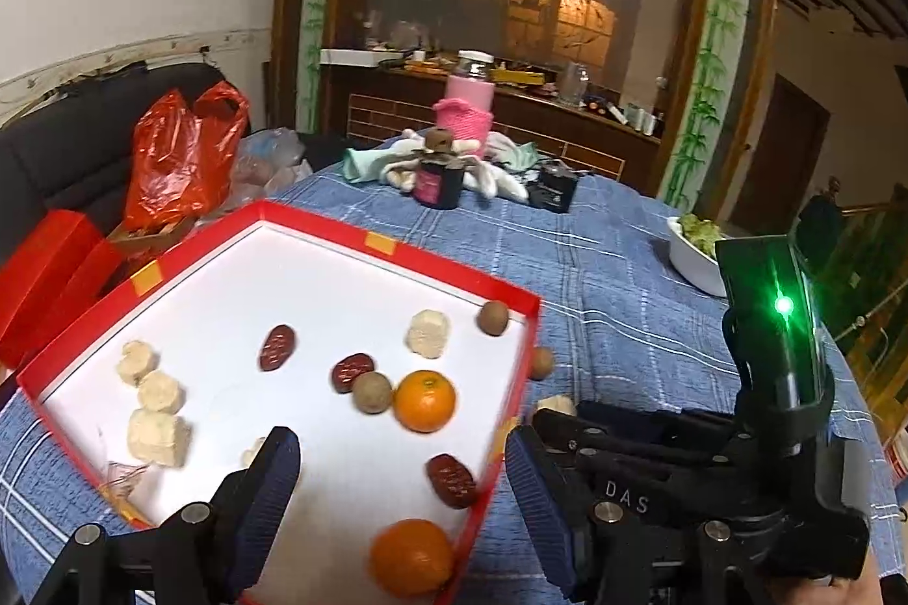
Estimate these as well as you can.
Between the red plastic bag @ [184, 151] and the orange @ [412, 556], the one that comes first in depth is the orange.
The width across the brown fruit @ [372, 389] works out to 21 mm.
